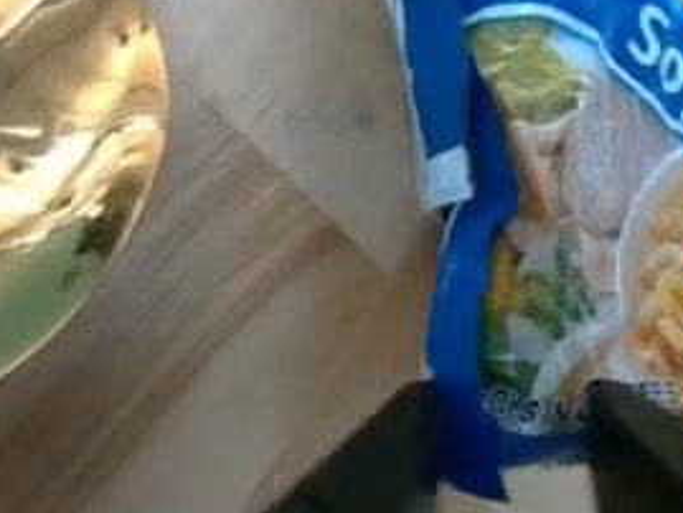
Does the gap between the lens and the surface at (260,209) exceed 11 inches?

Nope.

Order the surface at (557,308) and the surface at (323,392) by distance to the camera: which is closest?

surface at (557,308)

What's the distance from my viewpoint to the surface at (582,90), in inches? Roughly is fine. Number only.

4

